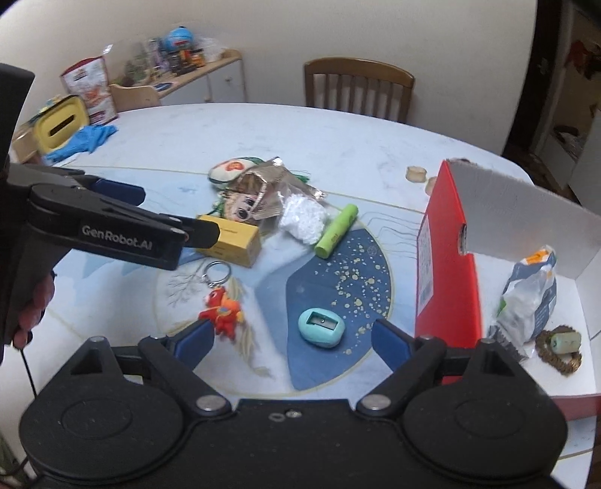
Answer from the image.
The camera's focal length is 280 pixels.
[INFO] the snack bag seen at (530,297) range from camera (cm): 17.9
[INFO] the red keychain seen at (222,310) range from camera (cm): 22.9
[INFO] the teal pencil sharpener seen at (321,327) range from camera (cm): 21.5
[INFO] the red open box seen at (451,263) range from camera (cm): 17.1
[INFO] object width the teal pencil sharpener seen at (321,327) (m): 0.038
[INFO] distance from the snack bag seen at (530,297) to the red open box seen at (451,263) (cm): 10.1
